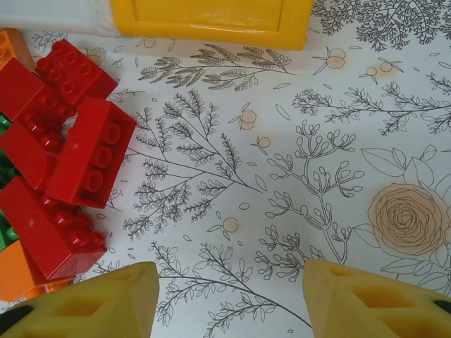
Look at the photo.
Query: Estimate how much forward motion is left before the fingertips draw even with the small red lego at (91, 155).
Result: 7.9 centimetres.
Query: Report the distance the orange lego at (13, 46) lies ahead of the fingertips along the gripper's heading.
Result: 15.8 centimetres.
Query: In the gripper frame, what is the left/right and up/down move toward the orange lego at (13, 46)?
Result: 16.3 centimetres left, 6.9 centimetres up.
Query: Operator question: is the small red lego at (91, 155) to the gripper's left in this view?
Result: Yes.
